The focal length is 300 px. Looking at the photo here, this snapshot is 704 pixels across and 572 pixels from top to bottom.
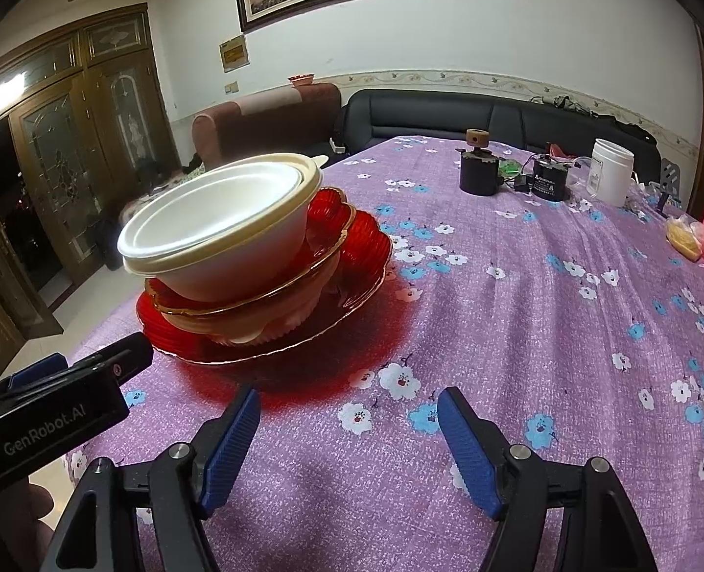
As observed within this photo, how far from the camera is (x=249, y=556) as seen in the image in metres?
0.091

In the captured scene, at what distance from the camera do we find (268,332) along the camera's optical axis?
160mm

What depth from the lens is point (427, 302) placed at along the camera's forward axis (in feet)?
0.725

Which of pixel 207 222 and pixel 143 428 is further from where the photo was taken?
pixel 207 222

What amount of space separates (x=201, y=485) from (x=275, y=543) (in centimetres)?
7.9

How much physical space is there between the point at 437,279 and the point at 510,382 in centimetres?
10.6

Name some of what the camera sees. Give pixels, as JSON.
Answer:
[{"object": "white jar", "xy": [610, 170]}]

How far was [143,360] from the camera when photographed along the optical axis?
117 millimetres

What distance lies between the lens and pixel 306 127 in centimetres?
147.2

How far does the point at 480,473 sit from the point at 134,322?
0.962ft

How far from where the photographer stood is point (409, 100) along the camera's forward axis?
52.78 inches

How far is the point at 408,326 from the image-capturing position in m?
0.205

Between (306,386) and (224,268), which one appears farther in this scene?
(306,386)

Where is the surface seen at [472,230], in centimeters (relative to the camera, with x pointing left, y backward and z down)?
(-13.0, -30.6, -6.1)

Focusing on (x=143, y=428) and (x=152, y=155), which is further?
(x=152, y=155)

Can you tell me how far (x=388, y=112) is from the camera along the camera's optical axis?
55.17 inches

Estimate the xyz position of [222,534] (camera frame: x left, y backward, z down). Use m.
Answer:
(0.064, -0.098, 0.119)

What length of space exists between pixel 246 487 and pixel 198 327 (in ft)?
0.306
